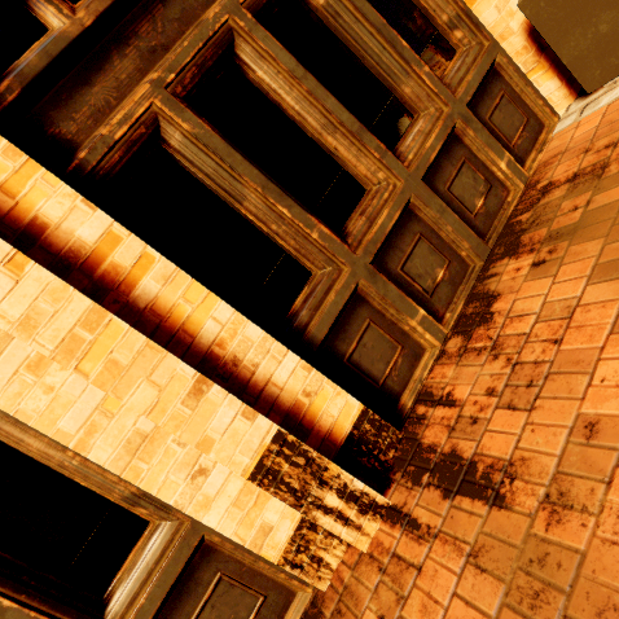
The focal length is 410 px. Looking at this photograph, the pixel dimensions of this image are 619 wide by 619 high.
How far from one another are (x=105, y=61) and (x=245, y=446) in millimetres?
2121

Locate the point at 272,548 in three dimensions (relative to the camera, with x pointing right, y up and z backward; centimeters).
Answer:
(-19, -123, -200)

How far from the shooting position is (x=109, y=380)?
5.53ft

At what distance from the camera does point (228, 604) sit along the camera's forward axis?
2.04 m

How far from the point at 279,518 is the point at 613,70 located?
360 centimetres

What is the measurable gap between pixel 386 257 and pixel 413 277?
243 mm

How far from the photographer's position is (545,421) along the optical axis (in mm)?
1768

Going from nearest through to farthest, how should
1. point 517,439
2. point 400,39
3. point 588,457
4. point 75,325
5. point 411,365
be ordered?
point 588,457 → point 75,325 → point 517,439 → point 411,365 → point 400,39

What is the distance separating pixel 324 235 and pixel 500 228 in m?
1.45

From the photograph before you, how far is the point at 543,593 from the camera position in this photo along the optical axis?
4.37 feet

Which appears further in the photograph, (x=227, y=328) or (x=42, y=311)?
(x=227, y=328)

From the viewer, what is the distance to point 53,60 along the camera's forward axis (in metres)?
2.09

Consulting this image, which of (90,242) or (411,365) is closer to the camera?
(90,242)

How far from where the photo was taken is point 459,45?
3.44 metres

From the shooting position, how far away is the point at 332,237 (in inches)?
102

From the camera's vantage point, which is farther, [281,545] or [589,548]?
[281,545]

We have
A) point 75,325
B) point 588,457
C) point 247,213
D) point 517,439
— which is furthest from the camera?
point 247,213

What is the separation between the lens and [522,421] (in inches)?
73.1

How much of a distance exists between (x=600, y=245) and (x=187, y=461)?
2332mm

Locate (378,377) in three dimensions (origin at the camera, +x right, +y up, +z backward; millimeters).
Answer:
(434, -445, -2634)

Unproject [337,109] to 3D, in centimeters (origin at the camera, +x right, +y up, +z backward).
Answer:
(16, 122, -274)

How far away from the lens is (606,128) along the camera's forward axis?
2.93m

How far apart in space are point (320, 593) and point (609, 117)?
348cm
